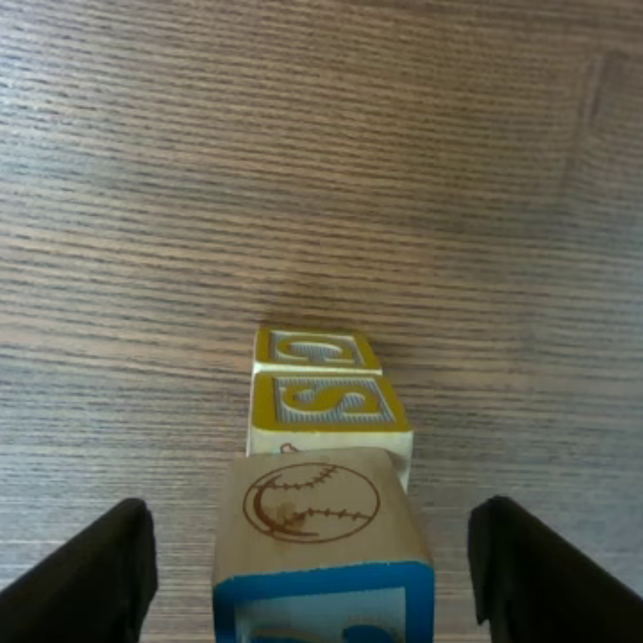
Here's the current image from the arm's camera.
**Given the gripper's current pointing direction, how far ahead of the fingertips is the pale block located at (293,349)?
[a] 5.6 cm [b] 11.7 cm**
a

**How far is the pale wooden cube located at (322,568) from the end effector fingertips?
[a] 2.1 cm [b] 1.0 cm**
a

